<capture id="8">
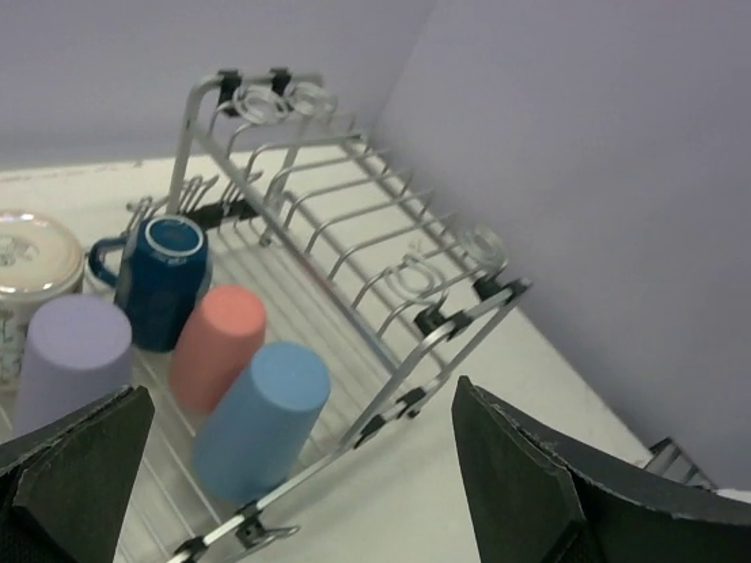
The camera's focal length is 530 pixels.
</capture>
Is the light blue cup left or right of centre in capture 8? left
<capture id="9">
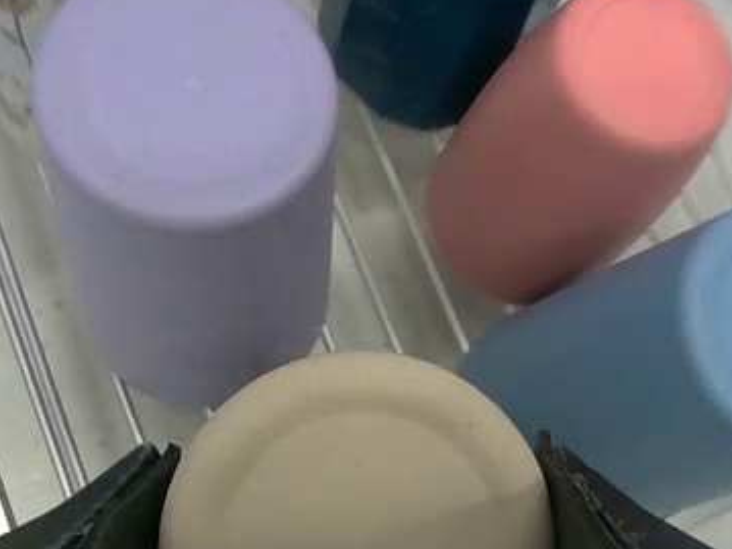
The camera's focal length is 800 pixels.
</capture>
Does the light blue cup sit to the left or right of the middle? right
